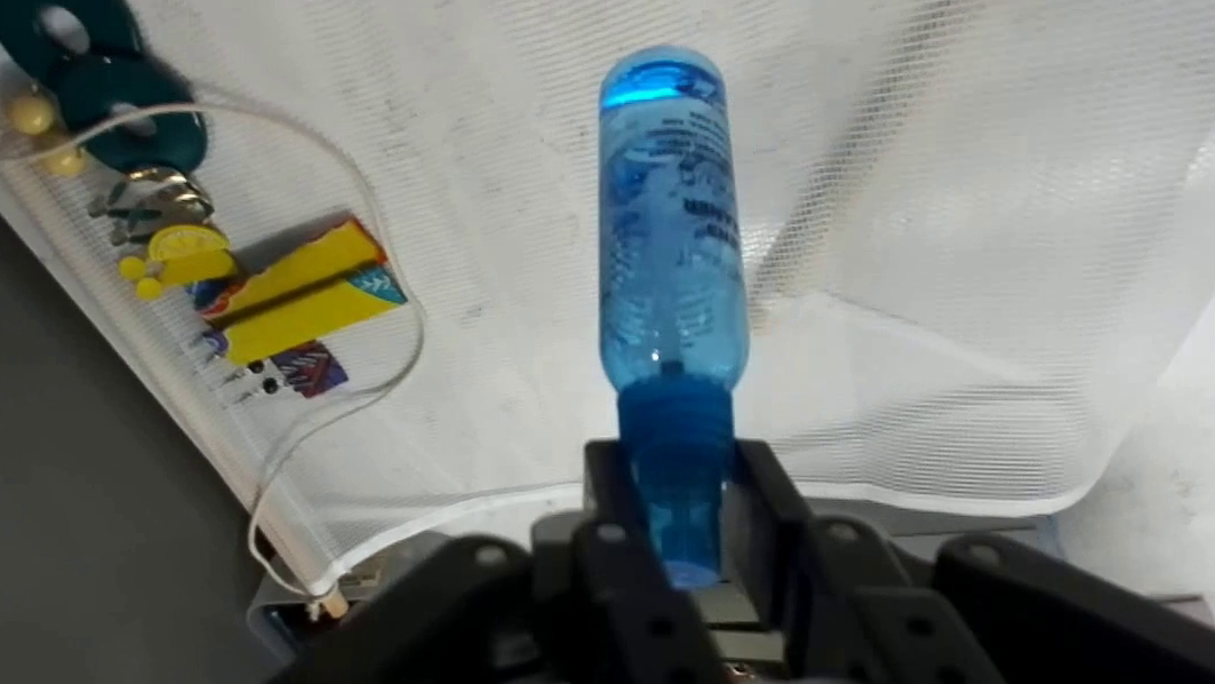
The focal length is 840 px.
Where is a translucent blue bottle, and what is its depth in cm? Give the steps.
Position in the image: (676, 317)
Endpoints: (600, 317), (746, 316)
Size in the image = sqrt((746 - 600)**2 + (317 - 316)**2) = 146 px
Actual size ~ 3.0 cm
Distance from the camera = focal length * actual size / size in the image = 840 * 3.0 / 146 = 17.3 cm
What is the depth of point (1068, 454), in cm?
34.3
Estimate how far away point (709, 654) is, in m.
0.092
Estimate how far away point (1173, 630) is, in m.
0.103
